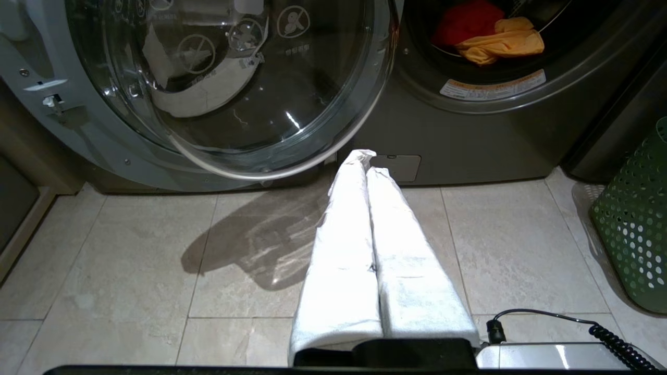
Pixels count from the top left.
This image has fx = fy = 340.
Operator: Ranking pixel (23, 186) and pixel (584, 314) by distance from the camera, which comes out farther?
Robot: pixel (23, 186)
Operator: How much farther into the scene does pixel (301, 200) lie than pixel (168, 166)? (Unit: cm)
Robot: roughly 54.3 centimeters
Operator: Let me check the distance from pixel (23, 186) to pixel (301, 200). (Unit: cm)
Robot: roughly 83.1 centimeters
Operator: From this vantage point, how far off is pixel (232, 259)? (Unit: cm)
Robot: roughly 95.0 centimeters
